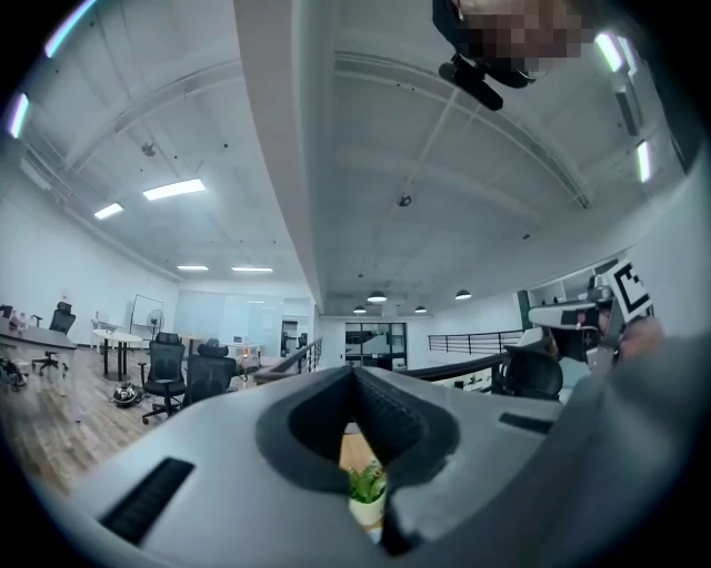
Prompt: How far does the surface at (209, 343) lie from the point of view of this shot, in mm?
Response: Along the camera's viewing axis, the surface at (209, 343) is 3233 mm out.

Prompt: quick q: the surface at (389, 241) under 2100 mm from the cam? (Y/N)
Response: N.

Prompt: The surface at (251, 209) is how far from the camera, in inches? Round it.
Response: The estimated depth of the surface at (251, 209) from the camera is 95 in.

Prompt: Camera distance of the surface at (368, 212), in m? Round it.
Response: The distance between the lens and the surface at (368, 212) is 2.93 m.

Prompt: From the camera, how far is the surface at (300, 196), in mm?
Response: The surface at (300, 196) lies at roughly 1092 mm from the camera.

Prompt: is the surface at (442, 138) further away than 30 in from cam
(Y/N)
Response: Y.

